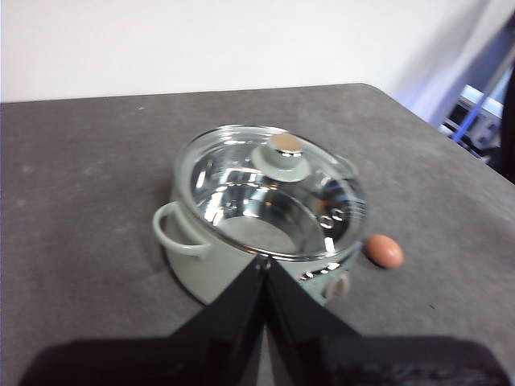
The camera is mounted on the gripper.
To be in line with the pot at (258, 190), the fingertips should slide 0.7 cm to the left.
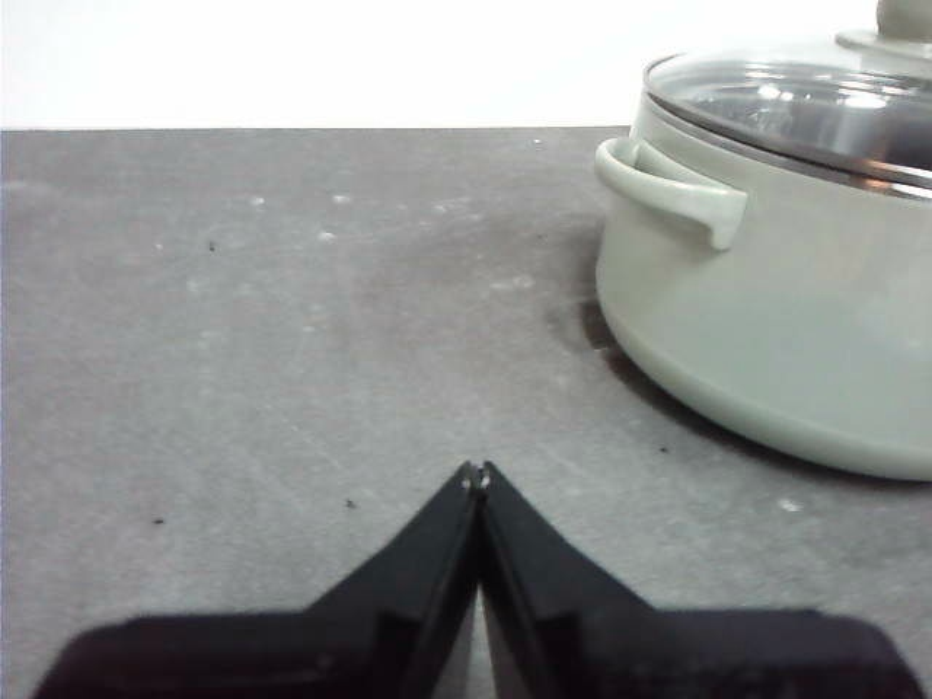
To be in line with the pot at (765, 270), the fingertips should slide 11.1 cm to the right.
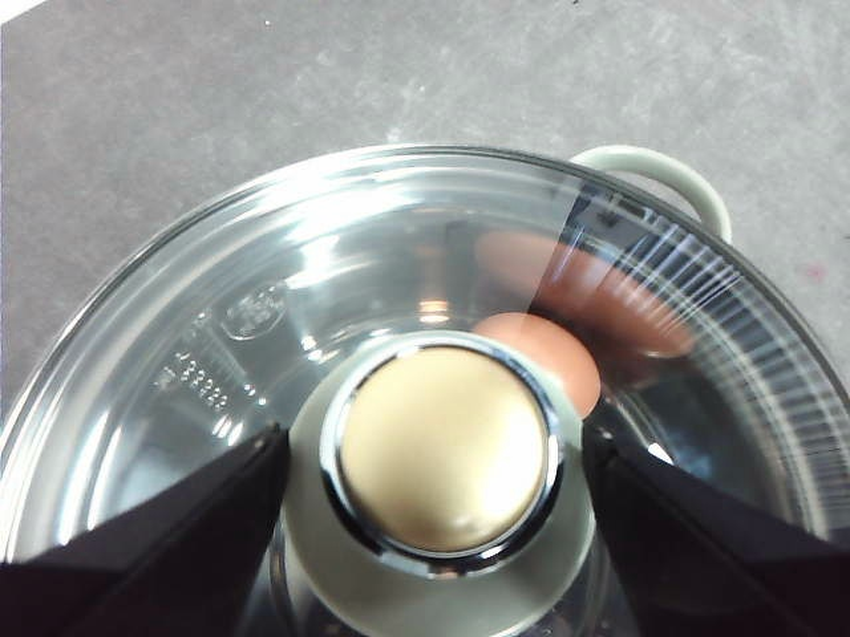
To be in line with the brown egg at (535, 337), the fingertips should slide 4.0 cm to the right.
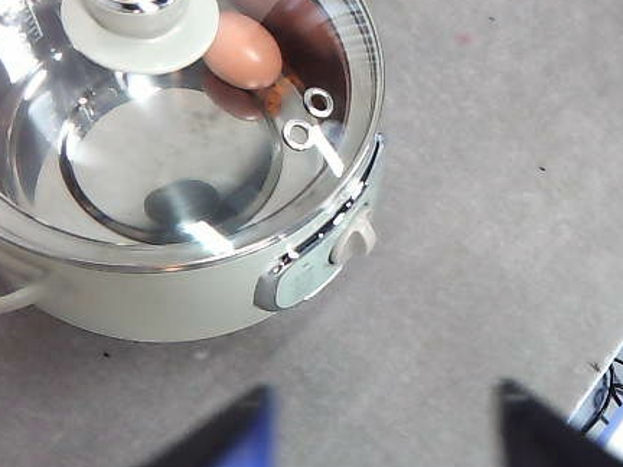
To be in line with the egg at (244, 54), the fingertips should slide 8.8 cm to the left.
